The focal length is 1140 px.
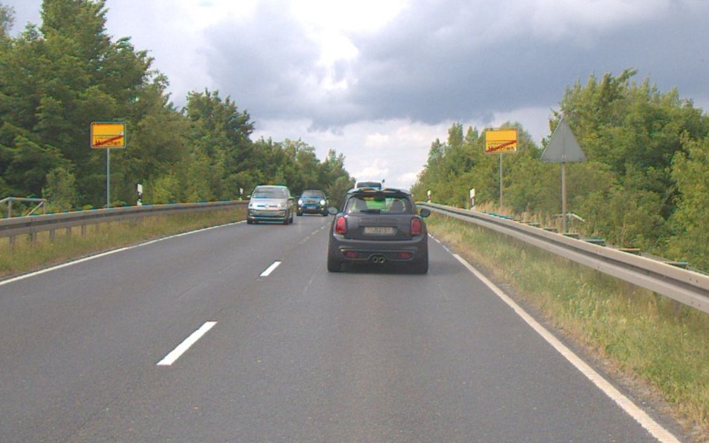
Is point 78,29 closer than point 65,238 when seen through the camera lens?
No

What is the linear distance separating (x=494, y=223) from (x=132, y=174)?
23.2 m

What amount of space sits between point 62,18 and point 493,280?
84.9 ft

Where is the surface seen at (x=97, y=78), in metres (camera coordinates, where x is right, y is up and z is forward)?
(-8.96, 4.75, 39.95)

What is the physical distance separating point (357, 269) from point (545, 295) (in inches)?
228

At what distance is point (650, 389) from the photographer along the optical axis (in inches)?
339

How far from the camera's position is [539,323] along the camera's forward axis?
12.7 meters

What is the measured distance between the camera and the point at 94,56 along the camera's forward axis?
39.8m

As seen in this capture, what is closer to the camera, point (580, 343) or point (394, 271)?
point (580, 343)

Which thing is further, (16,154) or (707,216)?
(16,154)

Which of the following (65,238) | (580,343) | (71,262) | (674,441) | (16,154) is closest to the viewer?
(674,441)

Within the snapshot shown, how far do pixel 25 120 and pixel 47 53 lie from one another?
370cm

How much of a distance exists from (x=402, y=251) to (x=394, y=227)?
1.38ft

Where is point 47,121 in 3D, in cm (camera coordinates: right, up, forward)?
(-994, 310, 3725)

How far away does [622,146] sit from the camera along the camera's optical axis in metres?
34.8

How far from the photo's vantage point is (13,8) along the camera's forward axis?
5425cm

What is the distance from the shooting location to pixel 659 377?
28.8ft

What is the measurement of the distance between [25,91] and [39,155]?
230 cm

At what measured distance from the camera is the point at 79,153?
127 ft

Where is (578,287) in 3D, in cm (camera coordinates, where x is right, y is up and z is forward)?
(289, -82, 1467)

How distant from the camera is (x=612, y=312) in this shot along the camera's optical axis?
12.2 m

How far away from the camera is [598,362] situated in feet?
32.9

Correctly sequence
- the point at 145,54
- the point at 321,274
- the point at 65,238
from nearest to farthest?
the point at 321,274 < the point at 65,238 < the point at 145,54
